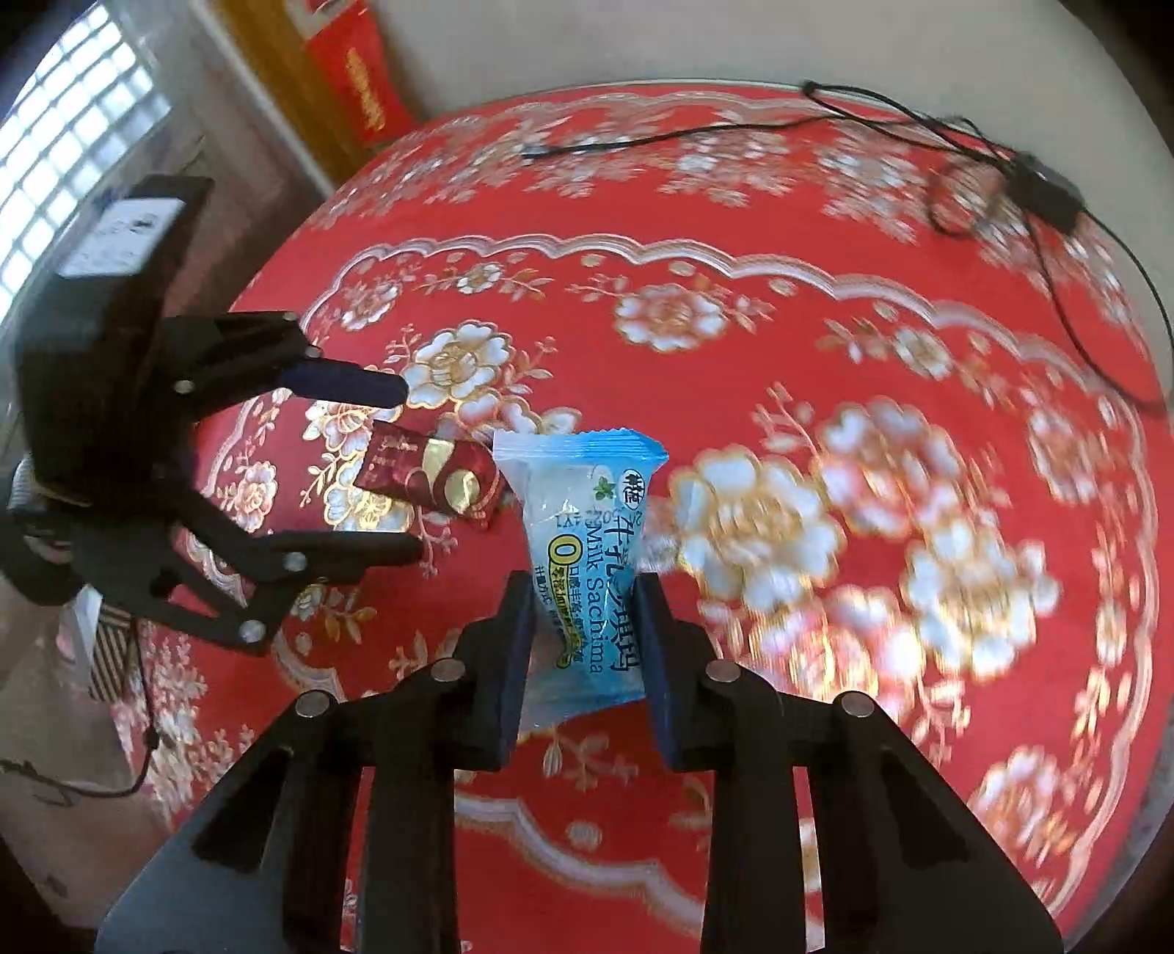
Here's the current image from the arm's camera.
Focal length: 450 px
Can I get the width of the red packet at pixel (454, 478)? Round it.
3 centimetres
For the red packet at pixel (454, 478) and the blue packet at pixel (580, 488), which is farther from the camera?
the red packet
In three-dimensional space, how far apart are the red packet at pixel (454, 478) and the blue packet at pixel (580, 488)? Round it.
8 centimetres
